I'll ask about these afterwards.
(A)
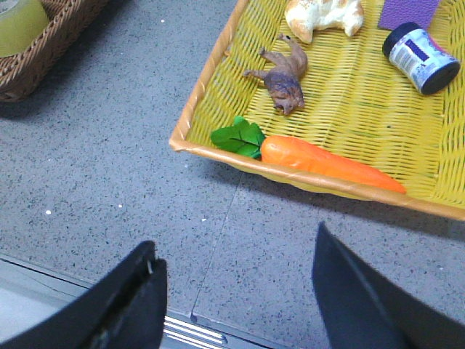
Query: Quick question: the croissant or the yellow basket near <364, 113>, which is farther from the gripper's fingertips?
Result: the croissant
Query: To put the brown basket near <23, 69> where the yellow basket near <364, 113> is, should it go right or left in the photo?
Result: right
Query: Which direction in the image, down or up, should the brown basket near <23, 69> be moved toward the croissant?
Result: up
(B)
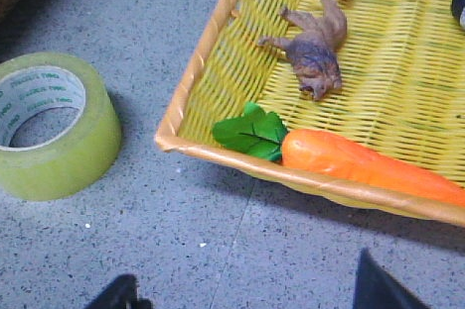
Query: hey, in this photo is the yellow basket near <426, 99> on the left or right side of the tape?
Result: right
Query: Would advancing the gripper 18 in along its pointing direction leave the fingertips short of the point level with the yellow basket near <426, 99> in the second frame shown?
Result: no
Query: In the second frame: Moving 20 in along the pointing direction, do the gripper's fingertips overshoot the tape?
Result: yes
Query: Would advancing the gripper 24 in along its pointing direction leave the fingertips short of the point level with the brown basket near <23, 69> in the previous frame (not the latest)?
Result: no
